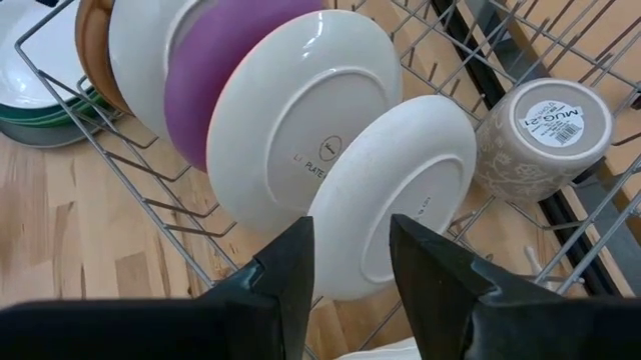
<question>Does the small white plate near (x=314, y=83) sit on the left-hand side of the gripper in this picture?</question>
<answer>yes</answer>
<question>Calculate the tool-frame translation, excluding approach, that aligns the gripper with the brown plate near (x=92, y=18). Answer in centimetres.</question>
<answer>20.2 cm to the left, then 8.7 cm up</answer>
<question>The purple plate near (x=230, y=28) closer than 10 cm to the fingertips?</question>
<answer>no</answer>
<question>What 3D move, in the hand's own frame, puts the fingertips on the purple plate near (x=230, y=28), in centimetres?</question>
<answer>7.7 cm to the left, then 7.7 cm up, then 16.9 cm forward</answer>
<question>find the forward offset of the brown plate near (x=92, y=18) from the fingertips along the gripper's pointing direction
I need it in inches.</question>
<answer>8.0 in</answer>
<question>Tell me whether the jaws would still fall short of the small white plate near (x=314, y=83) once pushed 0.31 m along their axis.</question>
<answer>no</answer>
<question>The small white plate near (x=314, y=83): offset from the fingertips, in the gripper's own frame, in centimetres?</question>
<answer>1.4 cm to the left, then 3.8 cm up, then 14.8 cm forward</answer>
